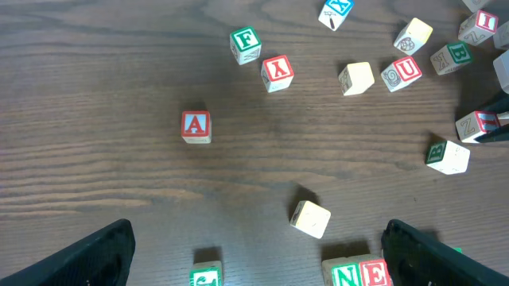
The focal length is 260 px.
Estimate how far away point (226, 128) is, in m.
0.318
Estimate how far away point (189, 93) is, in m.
0.325
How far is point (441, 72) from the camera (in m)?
0.356
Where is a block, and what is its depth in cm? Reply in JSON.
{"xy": [414, 35], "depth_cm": 33.8}
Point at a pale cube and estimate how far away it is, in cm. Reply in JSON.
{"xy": [355, 78], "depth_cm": 31.5}
